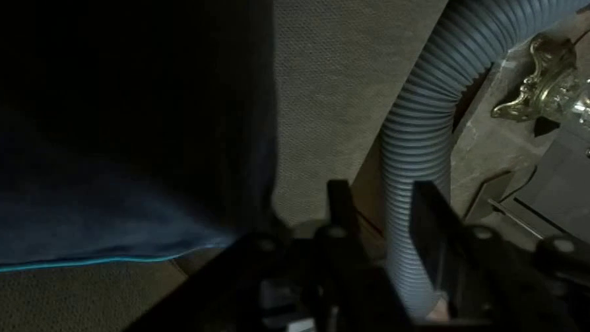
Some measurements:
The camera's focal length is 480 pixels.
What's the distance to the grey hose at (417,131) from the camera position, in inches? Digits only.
32.1
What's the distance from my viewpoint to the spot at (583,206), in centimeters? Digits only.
199.9
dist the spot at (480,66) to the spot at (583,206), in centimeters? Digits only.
152.4
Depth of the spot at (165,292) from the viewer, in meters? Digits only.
0.423
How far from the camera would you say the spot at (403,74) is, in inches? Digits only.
19.5
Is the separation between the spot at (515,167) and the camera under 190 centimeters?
Yes
